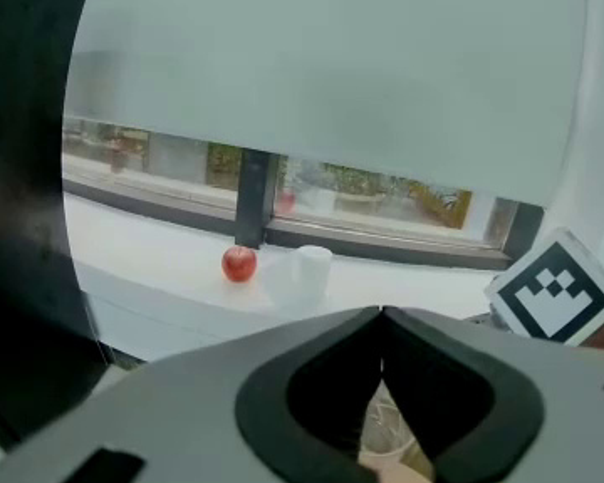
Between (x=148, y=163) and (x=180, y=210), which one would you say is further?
(x=148, y=163)

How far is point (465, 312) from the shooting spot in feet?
1.87

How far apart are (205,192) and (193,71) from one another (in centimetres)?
47.8

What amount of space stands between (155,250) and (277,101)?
1.657 feet

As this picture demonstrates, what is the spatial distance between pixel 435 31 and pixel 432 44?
38 mm

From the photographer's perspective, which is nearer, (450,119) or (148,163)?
(450,119)

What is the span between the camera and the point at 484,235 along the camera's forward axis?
85.4cm

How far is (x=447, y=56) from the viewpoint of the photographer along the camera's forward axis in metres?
0.43

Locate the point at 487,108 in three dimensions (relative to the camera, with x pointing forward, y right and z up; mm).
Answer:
(465, 461, 335)

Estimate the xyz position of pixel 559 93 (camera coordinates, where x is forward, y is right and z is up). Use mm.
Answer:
(392, 722, 409)

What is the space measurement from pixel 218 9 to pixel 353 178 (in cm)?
63.8

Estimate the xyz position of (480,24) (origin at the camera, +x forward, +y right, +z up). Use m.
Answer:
(0.374, 0.417, 0.544)

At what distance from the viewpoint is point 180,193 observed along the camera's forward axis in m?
0.94

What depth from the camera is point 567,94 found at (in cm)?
38.5

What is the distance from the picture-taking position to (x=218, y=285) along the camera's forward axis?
24.27 inches

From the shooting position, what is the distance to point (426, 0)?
38.2cm

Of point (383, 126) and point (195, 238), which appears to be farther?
point (195, 238)

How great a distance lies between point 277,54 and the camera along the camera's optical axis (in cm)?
50.5

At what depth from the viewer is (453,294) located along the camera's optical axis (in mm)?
646

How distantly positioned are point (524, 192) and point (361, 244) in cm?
53.2

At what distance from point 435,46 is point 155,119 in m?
0.74
